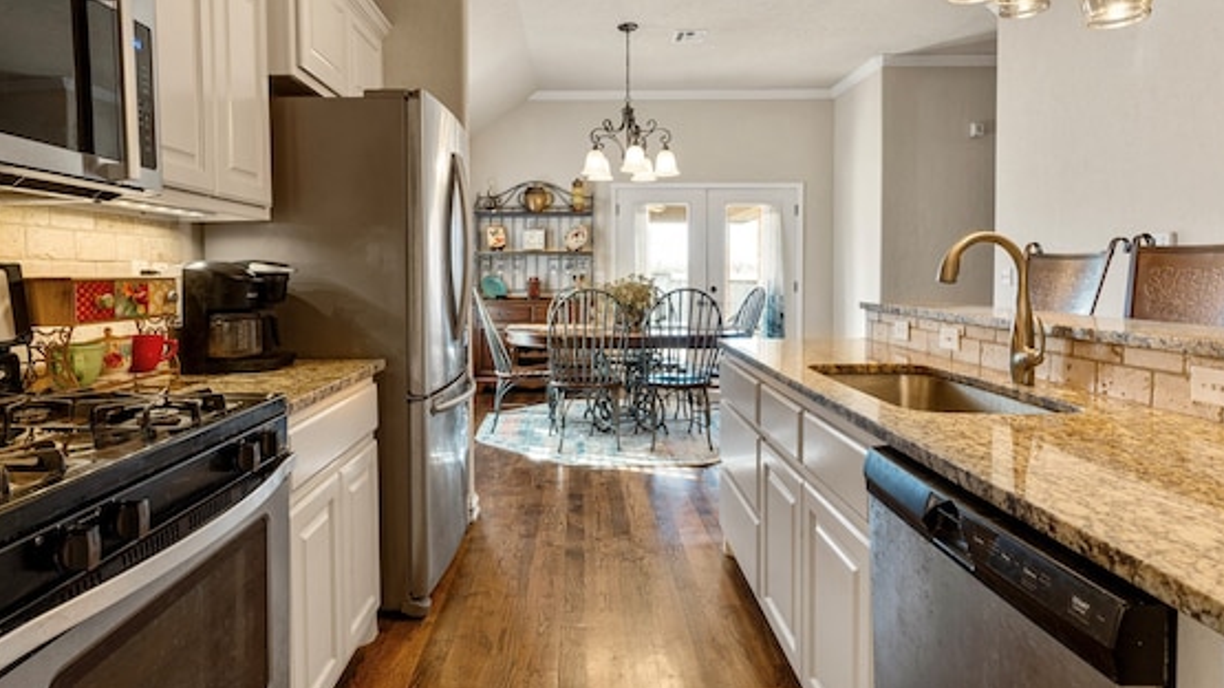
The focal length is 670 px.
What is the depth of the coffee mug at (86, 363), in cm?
154.5
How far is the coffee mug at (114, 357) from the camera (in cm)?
173.9
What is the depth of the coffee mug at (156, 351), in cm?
179.2
